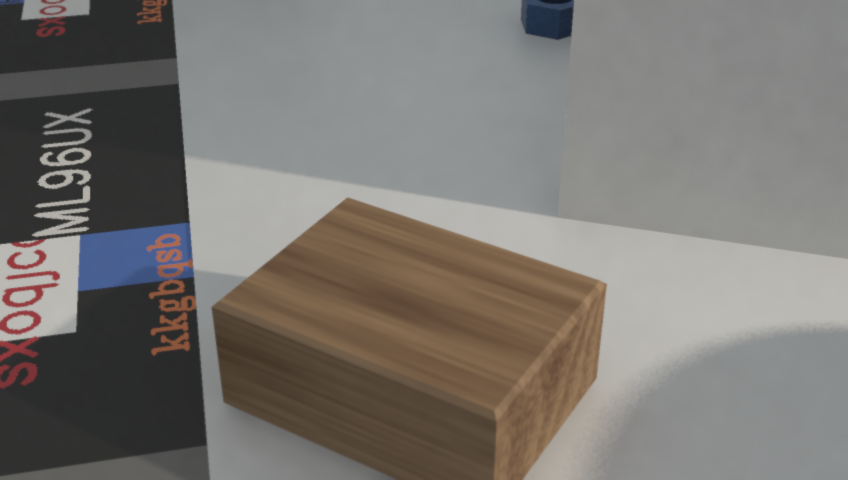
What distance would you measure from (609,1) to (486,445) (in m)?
0.107

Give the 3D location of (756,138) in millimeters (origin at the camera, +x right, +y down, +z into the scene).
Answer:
(74, -23, 261)

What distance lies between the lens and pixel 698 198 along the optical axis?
0.272 meters

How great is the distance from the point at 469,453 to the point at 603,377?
49mm

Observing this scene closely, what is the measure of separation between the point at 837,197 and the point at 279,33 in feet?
0.614

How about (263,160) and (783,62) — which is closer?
(783,62)

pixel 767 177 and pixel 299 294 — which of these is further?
pixel 767 177

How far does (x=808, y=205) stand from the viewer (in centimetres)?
26.6

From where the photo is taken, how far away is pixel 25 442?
22.2 cm

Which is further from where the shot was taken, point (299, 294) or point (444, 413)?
point (299, 294)

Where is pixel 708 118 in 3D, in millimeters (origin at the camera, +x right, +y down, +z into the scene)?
(63, -27, 261)

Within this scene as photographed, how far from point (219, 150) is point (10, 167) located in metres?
0.054

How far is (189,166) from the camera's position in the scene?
30.6cm

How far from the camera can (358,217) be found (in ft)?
0.782

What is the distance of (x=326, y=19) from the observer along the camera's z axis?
0.384m

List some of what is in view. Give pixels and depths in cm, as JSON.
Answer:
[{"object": "block", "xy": [410, 346], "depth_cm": 20.4}]

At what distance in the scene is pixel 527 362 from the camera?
201 millimetres

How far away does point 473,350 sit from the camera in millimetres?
203
